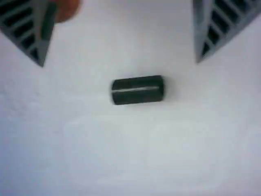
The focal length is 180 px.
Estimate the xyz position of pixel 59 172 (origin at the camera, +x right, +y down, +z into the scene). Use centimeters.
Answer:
(-8.5, 8.9, 22.1)

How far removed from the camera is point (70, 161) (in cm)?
22.0

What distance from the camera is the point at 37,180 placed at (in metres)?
0.220

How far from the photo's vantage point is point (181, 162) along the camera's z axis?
20.4 centimetres

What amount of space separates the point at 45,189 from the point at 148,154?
0.427ft

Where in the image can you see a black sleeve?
(138, 90)

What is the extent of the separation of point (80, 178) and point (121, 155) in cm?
5.7

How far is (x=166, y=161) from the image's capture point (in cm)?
20.6

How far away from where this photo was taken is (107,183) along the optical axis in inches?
8.56

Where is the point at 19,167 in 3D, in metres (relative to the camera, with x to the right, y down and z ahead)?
(-0.131, 0.082, 0.218)

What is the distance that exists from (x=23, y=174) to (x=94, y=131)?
9.9 centimetres

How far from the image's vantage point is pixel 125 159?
0.699ft

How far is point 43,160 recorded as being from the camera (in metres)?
0.220

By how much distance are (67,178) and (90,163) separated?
34 mm

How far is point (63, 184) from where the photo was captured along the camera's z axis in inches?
8.71
